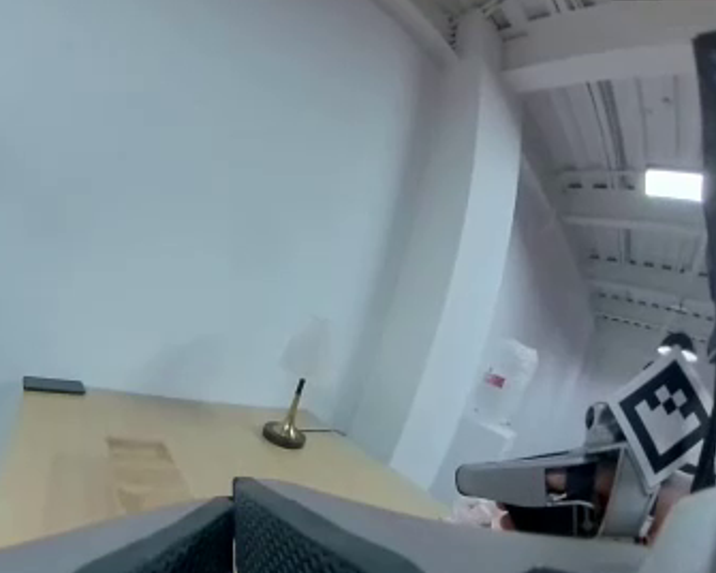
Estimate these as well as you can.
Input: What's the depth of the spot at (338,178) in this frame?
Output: 1201 mm
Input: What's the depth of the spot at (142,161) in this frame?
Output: 697 mm
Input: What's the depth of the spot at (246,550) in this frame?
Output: 80 mm
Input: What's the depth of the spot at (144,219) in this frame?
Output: 715 mm
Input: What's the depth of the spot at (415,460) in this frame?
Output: 1451 mm
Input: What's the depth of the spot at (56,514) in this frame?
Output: 234 mm
